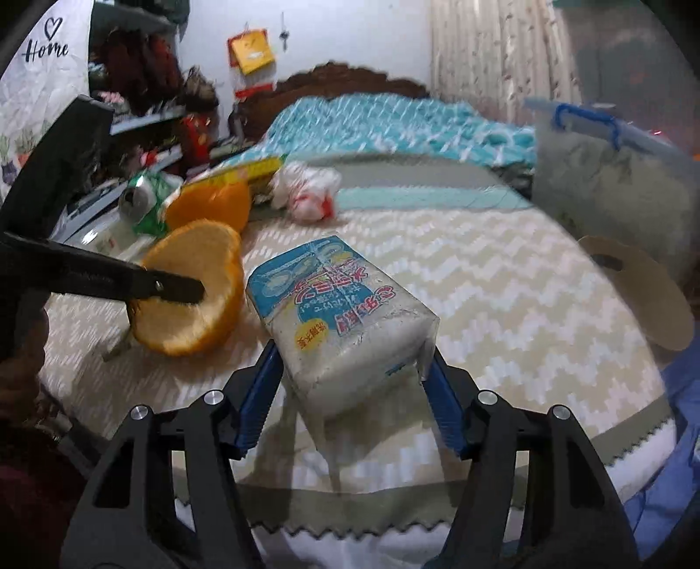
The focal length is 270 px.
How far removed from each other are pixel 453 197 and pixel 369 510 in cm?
35.1

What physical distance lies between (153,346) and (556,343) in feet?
0.802

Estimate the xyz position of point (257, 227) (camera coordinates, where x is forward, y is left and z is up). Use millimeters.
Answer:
(285, 102, 60)

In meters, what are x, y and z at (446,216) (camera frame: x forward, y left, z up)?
(0.280, -0.108, 0.073)

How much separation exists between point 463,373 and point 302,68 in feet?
8.470

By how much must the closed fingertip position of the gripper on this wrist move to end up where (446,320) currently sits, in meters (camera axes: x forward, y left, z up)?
(0.028, -0.058, 0.013)

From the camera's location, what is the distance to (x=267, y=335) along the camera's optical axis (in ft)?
0.514

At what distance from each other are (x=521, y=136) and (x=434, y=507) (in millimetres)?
944

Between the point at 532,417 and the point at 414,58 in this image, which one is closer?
the point at 532,417

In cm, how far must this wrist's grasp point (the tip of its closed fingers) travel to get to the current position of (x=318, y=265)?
4.8

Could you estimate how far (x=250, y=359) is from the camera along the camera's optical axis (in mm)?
143

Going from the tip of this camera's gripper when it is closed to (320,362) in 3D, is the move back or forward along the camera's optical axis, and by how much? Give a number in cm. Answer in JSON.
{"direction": "back", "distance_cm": 3.8}

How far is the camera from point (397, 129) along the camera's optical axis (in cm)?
113.8

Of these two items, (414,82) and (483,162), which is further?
(414,82)

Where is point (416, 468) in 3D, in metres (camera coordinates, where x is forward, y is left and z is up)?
(0.088, -0.027, -0.076)

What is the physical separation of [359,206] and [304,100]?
207.4 cm

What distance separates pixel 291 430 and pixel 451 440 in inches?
2.84

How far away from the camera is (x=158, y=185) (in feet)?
0.881

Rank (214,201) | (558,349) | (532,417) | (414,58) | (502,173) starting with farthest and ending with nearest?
(414,58)
(502,173)
(214,201)
(558,349)
(532,417)

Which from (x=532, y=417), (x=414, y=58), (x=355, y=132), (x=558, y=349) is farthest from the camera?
(x=414, y=58)

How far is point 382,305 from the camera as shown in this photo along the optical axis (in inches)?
4.12

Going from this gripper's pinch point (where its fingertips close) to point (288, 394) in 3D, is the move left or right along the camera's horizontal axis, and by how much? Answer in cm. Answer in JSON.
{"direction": "left", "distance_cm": 3.2}

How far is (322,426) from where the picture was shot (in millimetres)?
108

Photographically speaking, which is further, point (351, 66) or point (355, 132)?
point (351, 66)

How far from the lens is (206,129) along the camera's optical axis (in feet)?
6.060

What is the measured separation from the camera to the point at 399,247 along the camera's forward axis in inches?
8.99

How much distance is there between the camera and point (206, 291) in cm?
15.5
